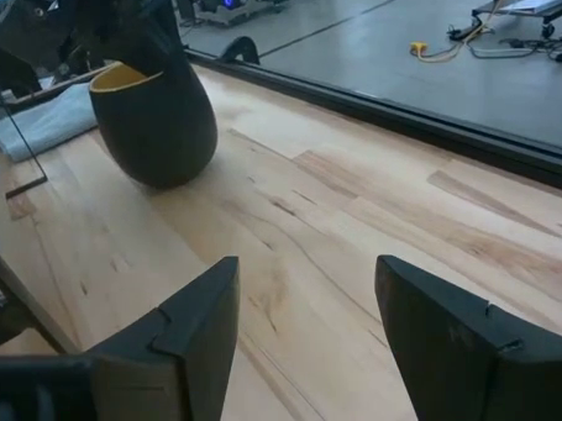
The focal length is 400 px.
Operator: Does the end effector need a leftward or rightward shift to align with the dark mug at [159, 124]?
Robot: left
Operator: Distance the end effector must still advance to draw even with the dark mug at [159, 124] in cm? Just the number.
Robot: 24.9
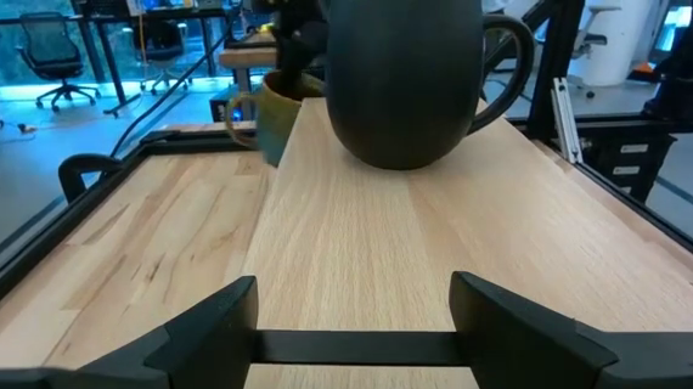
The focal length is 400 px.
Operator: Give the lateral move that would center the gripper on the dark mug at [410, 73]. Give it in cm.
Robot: right by 4.5
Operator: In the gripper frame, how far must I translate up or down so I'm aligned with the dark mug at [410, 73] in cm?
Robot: up by 5.9
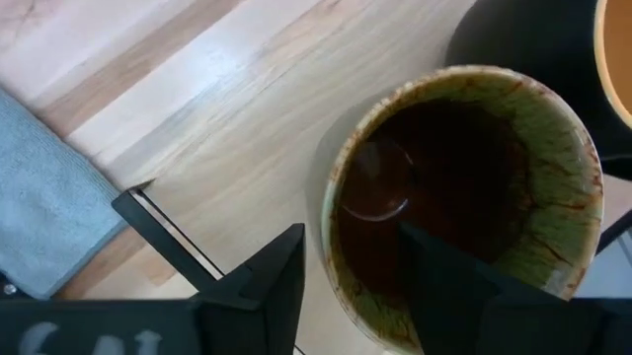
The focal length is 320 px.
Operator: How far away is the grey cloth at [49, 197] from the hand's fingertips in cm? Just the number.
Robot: 33.1
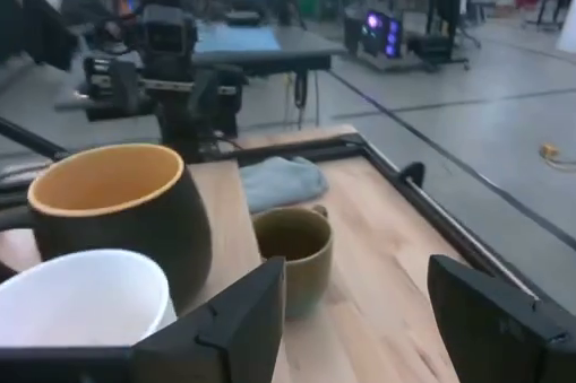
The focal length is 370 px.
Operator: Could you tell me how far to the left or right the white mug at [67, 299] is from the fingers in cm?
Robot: left by 14.0
